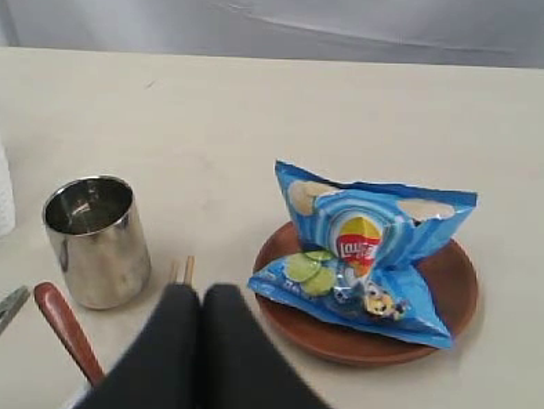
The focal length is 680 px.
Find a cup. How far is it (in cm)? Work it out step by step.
Position in the image: (91, 217)
Endpoints: (81, 178), (112, 305)
Size in the image = sqrt((112 - 81)^2 + (305 - 178)^2) = 131 px
Physical size ≈ 9.8 cm
Distance from the camera = focal length * physical size / size in the image = 680 * 9.8 / 131 = 50.9 cm
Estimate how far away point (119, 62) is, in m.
0.832
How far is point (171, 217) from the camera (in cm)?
58.0
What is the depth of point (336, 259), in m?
0.440
